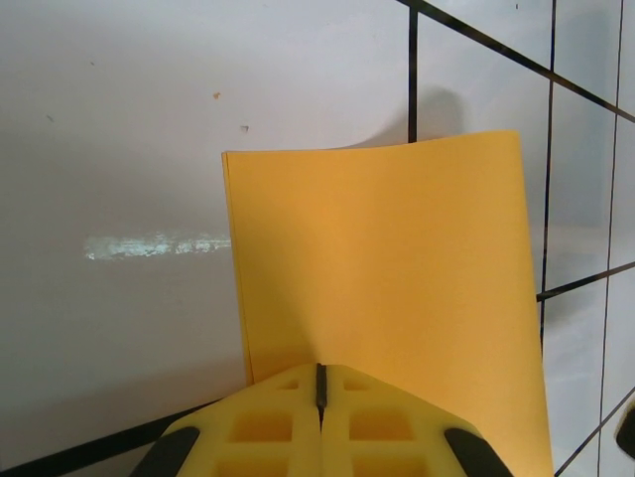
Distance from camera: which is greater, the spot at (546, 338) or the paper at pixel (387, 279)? spot at (546, 338)
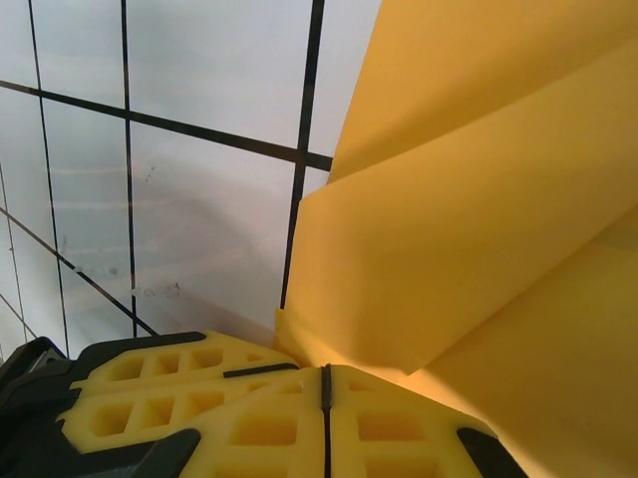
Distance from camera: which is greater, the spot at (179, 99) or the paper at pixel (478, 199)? spot at (179, 99)
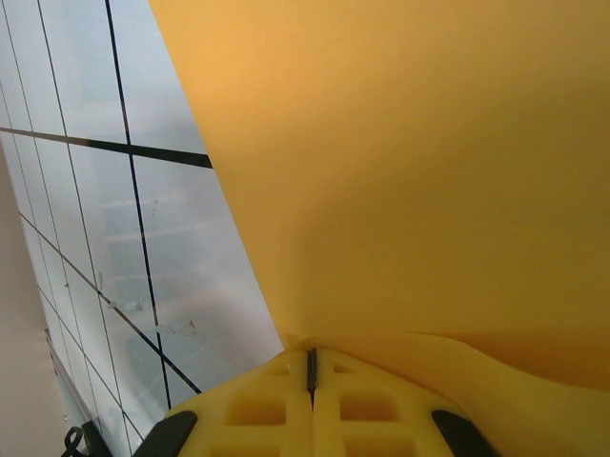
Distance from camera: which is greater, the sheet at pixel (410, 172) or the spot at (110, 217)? spot at (110, 217)
